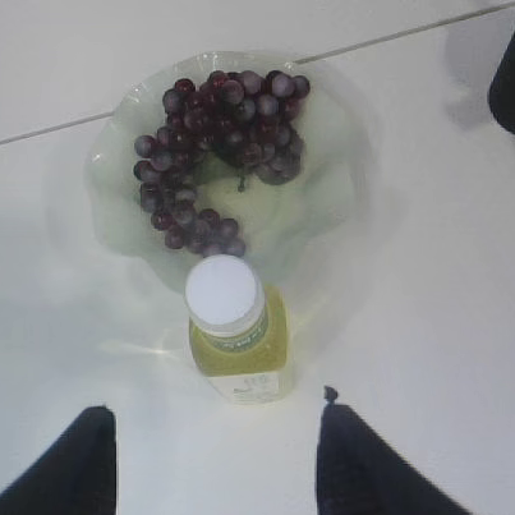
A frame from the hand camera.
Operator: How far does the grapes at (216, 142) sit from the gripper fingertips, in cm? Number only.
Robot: 42.4
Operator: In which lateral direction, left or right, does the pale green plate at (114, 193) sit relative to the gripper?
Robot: left
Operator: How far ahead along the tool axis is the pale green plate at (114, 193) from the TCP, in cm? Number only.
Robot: 43.2
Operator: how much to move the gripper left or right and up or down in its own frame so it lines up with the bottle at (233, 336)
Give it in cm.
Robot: 1.2 right and 7.3 down
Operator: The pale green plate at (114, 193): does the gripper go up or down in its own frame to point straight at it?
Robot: down
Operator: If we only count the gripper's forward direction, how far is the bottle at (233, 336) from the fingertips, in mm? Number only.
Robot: 202
